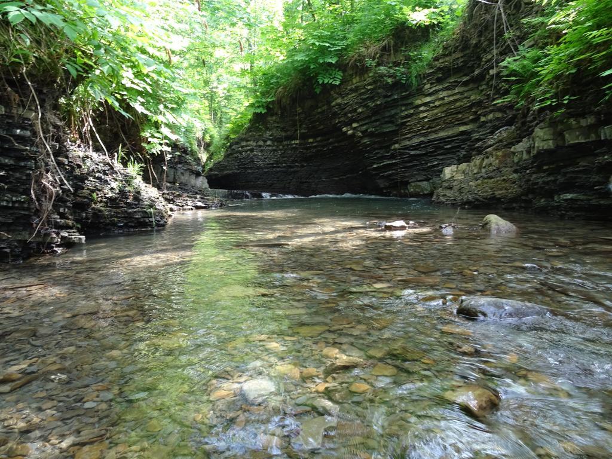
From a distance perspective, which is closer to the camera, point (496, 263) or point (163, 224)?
point (496, 263)

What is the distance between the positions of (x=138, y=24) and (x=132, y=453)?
357 cm

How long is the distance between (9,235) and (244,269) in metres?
2.98

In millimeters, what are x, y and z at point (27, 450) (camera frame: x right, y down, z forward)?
(-1019, 809, 1201)

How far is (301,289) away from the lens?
9.39 feet

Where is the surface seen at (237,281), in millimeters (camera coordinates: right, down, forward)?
(-644, 492, 3094)

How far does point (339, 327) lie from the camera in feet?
6.94

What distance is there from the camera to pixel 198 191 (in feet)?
49.7

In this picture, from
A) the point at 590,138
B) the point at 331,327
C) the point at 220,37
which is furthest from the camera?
the point at 220,37

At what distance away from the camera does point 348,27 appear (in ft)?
45.6

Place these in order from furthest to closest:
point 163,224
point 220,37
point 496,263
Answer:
point 220,37 → point 163,224 → point 496,263

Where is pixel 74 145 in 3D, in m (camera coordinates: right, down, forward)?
(-4.20, -1.52, 5.96)

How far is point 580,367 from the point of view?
159 cm

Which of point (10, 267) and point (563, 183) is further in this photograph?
point (563, 183)

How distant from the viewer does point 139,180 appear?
7.47 meters

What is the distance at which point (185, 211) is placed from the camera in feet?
37.4

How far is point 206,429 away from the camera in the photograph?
1305 mm

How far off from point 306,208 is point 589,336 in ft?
30.9

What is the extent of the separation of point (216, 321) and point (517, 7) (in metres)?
11.2

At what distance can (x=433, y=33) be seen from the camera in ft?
39.4

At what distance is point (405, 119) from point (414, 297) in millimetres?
11051

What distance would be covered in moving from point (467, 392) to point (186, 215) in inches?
381
